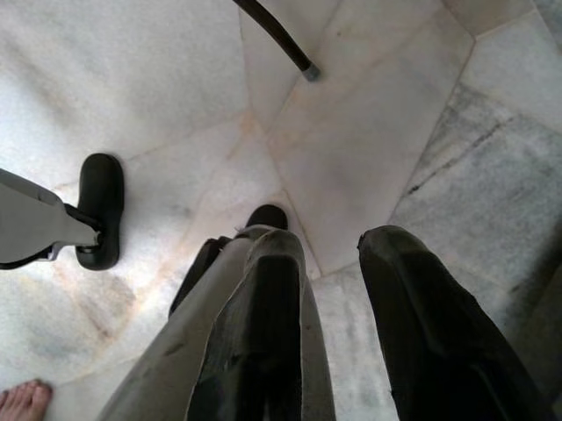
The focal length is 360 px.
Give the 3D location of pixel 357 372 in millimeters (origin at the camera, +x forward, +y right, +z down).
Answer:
(634, 139, 299)

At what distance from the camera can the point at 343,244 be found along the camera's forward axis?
617mm

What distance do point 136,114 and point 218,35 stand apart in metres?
0.19

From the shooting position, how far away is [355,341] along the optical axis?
0.63 m

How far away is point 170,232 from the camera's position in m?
0.62

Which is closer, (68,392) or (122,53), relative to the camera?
(122,53)

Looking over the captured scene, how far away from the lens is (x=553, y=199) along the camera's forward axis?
62.2 centimetres

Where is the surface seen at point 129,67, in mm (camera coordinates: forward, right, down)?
(581, -249, -229)

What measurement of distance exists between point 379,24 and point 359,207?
12.26 inches

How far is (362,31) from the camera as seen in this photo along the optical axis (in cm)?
59.2

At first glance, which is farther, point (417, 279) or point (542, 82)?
point (542, 82)

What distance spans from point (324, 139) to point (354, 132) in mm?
53

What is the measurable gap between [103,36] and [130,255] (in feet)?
1.21

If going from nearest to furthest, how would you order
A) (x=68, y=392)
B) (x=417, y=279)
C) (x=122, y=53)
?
(x=417, y=279) < (x=122, y=53) < (x=68, y=392)

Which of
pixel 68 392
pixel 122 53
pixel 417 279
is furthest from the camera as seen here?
pixel 68 392

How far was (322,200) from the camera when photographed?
24.11 inches

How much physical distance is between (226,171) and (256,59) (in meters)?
0.19

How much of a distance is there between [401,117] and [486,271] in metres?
0.31

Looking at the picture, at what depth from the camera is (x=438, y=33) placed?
59.8 cm

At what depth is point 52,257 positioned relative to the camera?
49.1 cm

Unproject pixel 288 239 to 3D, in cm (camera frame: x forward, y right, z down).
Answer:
(9.4, 0.2, 0.9)

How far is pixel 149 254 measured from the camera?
24.50 inches

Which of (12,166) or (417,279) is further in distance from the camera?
(12,166)
